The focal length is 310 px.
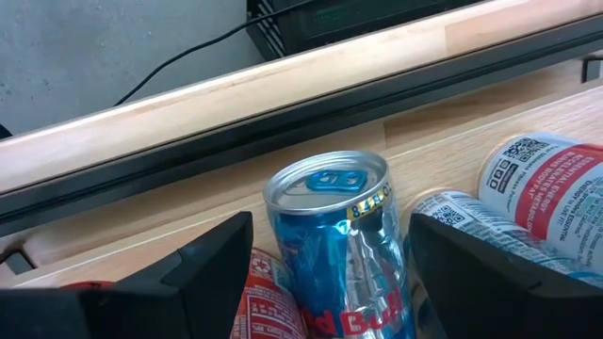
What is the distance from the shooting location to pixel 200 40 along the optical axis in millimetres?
883

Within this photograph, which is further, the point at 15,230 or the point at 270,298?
the point at 15,230

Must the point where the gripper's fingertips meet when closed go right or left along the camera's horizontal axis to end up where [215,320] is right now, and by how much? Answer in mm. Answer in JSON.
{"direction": "left", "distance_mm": 32}

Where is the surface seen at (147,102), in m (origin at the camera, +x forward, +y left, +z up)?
(0.164, 0.085, 0.038)

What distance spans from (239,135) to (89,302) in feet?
0.430

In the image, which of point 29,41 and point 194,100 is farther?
point 29,41

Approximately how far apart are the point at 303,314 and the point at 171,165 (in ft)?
0.334

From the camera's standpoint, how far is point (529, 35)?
6.98 inches

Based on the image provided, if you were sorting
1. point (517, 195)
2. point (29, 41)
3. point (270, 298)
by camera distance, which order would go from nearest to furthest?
point (270, 298), point (517, 195), point (29, 41)

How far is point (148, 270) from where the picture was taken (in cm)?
6.4

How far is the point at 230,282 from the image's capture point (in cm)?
8.2

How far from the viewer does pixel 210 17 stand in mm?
866

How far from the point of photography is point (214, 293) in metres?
0.072

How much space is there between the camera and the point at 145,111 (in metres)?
0.164

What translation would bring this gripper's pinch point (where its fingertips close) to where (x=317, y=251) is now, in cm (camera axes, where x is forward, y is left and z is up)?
(0.1, 0.5, -1.0)

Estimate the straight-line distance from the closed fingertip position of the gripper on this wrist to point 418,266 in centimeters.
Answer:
3.1

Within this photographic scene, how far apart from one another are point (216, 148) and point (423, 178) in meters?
0.111

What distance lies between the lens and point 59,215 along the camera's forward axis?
15.8 centimetres

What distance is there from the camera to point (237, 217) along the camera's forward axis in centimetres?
9.9

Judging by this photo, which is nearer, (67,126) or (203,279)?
(203,279)

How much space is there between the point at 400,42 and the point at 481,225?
11.1cm

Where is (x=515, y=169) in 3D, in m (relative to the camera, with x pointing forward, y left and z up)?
(0.147, -0.103, 0.001)

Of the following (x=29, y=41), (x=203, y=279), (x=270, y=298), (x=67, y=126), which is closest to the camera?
(x=203, y=279)

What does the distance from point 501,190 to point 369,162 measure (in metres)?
0.077

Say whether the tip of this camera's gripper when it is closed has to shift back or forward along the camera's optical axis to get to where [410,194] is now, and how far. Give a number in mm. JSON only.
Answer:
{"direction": "forward", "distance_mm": 54}

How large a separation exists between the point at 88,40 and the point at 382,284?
3.411 ft

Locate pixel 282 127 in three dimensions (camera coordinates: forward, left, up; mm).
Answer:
(164, 12, 24)
